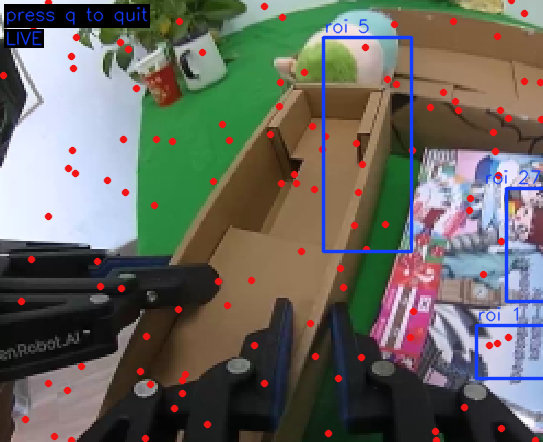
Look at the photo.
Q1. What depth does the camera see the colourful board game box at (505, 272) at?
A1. about 0.105 m

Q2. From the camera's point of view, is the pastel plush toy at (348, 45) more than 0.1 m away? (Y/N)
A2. Y

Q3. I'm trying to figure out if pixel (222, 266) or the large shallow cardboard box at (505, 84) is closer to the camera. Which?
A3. pixel (222, 266)

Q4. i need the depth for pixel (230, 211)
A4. about 0.186 m

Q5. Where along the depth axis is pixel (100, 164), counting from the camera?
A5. about 1.031 m

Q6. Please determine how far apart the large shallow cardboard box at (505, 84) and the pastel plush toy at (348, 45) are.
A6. about 0.254 m

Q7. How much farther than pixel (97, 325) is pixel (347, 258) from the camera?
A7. about 0.049 m

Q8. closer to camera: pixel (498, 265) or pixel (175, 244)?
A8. pixel (498, 265)

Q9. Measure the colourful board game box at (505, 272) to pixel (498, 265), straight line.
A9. about 0.005 m

